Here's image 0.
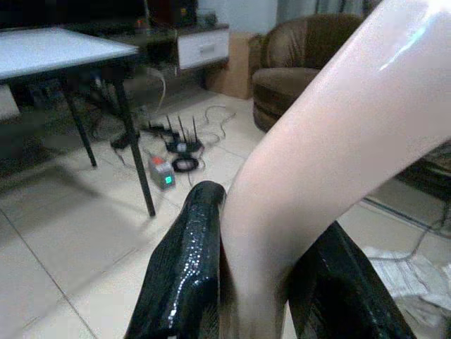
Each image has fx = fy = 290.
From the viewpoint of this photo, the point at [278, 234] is 6 cm away.
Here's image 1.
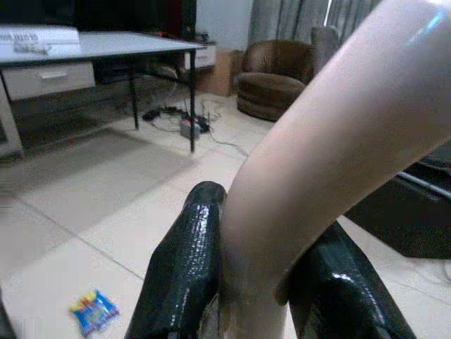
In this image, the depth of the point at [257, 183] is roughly 6 cm.
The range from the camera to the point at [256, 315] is 7 cm.
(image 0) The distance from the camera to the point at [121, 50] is 80 cm.
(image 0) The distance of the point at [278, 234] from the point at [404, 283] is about 91 cm.
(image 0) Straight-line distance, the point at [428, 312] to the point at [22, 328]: 108 cm.
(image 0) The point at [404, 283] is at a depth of 78 cm.
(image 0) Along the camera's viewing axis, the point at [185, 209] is 7 cm out.
